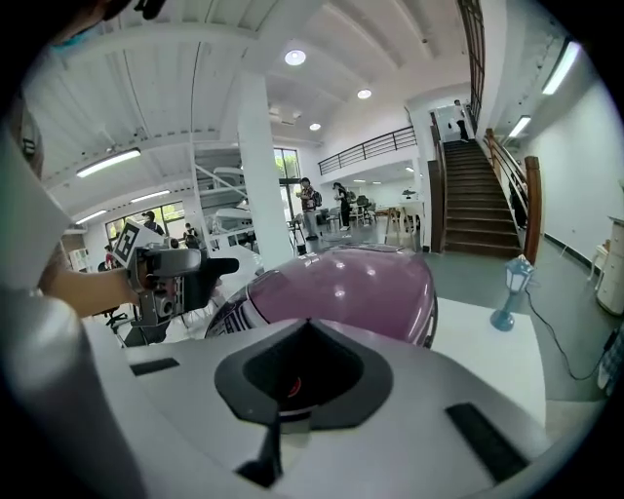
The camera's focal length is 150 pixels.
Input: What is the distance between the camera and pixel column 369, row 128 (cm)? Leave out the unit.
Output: 526.0
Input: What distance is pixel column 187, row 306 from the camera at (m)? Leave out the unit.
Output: 0.199
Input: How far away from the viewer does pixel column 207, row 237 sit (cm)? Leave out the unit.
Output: 114.2
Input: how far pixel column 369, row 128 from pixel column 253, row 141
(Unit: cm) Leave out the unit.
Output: 677.2
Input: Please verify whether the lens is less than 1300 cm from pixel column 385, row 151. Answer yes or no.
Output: yes
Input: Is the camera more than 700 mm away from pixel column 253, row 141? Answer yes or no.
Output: yes
